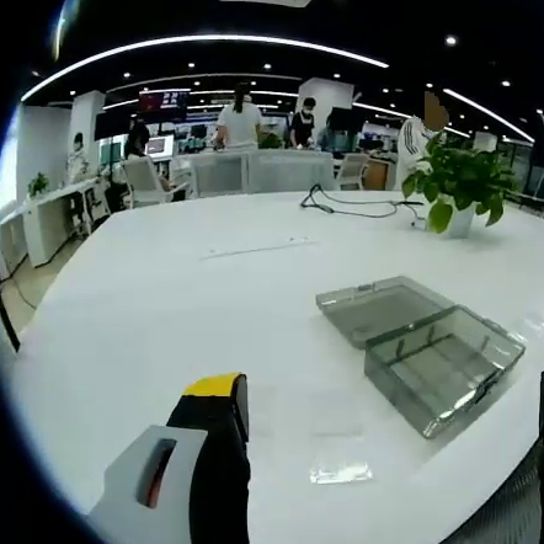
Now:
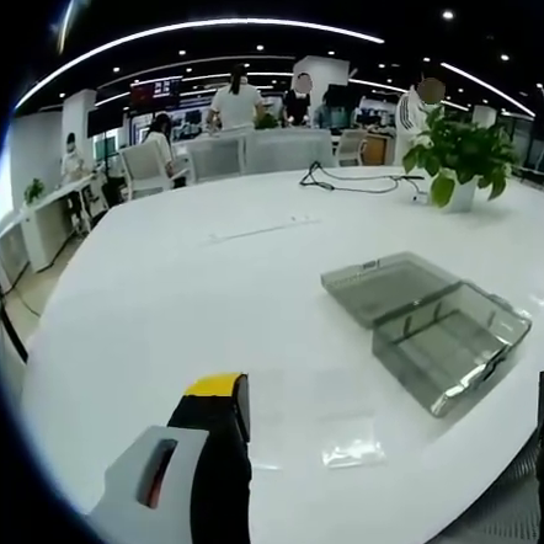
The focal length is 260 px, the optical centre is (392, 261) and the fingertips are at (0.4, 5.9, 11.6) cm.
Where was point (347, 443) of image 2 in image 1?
[337, 461]
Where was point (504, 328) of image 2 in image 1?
[497, 352]
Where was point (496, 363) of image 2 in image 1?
[488, 386]
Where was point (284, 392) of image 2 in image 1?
[276, 407]
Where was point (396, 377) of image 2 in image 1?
[388, 398]
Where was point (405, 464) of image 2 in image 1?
[396, 482]
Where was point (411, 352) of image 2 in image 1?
[404, 374]
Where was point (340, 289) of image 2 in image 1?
[334, 311]
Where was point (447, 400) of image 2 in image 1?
[439, 422]
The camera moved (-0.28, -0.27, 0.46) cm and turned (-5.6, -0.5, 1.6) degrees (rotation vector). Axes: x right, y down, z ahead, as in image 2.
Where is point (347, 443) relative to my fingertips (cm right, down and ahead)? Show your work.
Same point in image 1: (337, 461)
Lens distortion: too large to triangulate
Depth by eye: about 18.1 cm
Right of the camera: about -3.8 cm
Down from the camera: about 15.6 cm
Offset = (right, down, depth) - fingertips = (-3.8, 15.6, 18.1) - (0.4, 5.9, 11.6) = (-4.2, 9.7, 6.5) cm
Would the fingertips close on that exact spot? no
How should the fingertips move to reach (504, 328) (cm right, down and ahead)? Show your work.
Same point in image 1: (497, 352)
Lens distortion: too large to triangulate
Depth by eye: about 30.9 cm
Right of the camera: about 14.6 cm
Down from the camera: about 8.6 cm
Offset = (right, down, depth) - fingertips = (14.6, 8.6, 30.9) - (0.4, 5.9, 11.6) = (14.2, 2.7, 19.3) cm
Would the fingertips close on that exact spot? no
